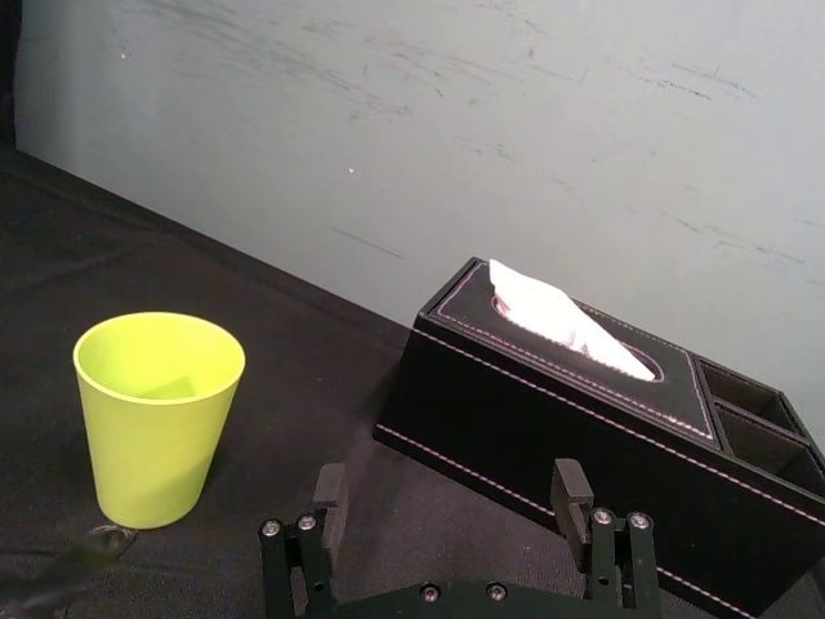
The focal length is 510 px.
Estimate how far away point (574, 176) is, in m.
0.601
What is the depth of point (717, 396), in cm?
35.3
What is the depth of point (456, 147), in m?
0.635
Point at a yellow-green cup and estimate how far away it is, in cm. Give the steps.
Location: (159, 373)
Edges: (151, 312), (185, 513)
Size in the image = √((185 − 151)² + (513 − 312)²) = 204 px
True size ≈ 9.4 cm
Distance = focal length × true size ÷ size in the image = 510 × 9.4 ÷ 204 = 23.5 cm
